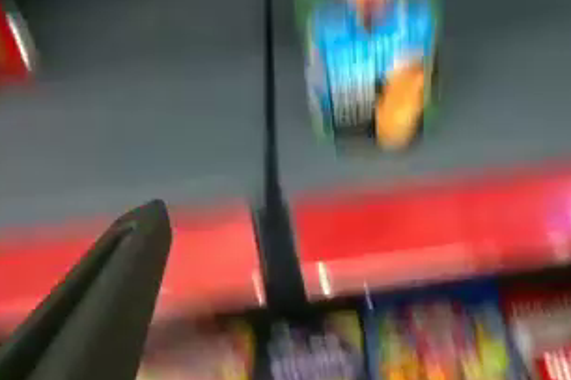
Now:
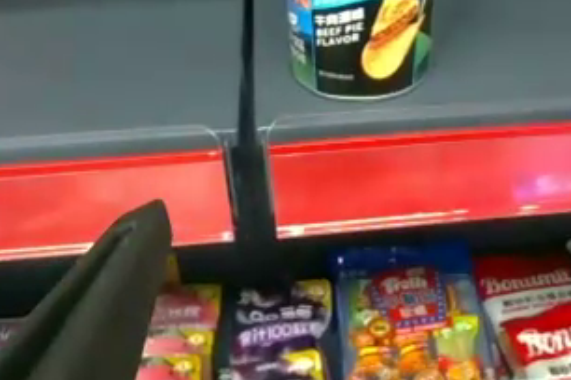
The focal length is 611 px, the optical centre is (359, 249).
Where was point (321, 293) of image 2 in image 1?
[351, 332]
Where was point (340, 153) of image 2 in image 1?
[360, 207]
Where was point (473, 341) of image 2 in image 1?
[502, 374]
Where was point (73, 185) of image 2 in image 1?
hidden
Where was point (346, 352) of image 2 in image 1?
out of view
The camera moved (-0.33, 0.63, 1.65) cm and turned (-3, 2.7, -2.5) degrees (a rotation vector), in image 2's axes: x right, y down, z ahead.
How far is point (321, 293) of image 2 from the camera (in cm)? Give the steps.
In image 1: (351, 332)
Lens distortion: small
With the camera's turn undone = (351, 332) rotated by (3, -2.7, 2.5) degrees = (319, 299)
Parallax in y = 299 − 293 = 6 px, too small to triangulate
Estimated depth ≈ 65.7 cm
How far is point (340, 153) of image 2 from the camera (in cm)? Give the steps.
In image 1: (360, 207)
Lens distortion: small
With the camera's turn undone = (360, 207) rotated by (3, -2.7, 2.5) degrees = (334, 174)
Parallax in y = 174 − 153 = 21 px
Pixels from centre = 174 − 249 = -75 px
Depth = (focal length × move down − pixels from centre × move ahead) / parallax = (611 × 0.63 − (-75) × 1.65) / 21 = (384.93 − (-123.75)) / 21 = 508.68 / 21 = 24.2 cm
